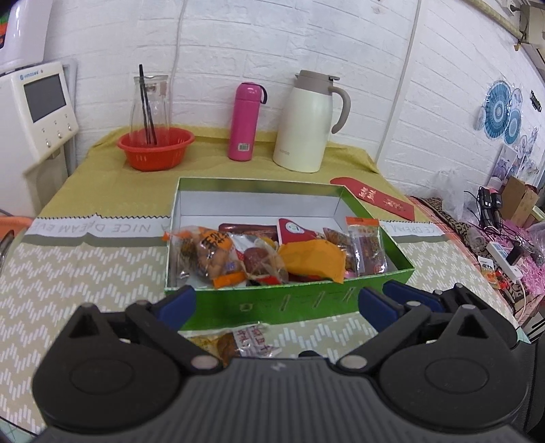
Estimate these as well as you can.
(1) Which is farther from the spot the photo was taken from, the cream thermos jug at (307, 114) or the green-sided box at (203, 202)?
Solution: The cream thermos jug.
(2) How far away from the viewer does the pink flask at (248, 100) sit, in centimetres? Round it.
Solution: 54cm.
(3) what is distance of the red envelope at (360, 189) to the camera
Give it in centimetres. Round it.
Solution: 61cm.
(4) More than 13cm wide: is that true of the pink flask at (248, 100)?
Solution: No.
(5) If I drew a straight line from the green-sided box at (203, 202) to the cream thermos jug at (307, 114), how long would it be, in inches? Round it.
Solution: 14in.
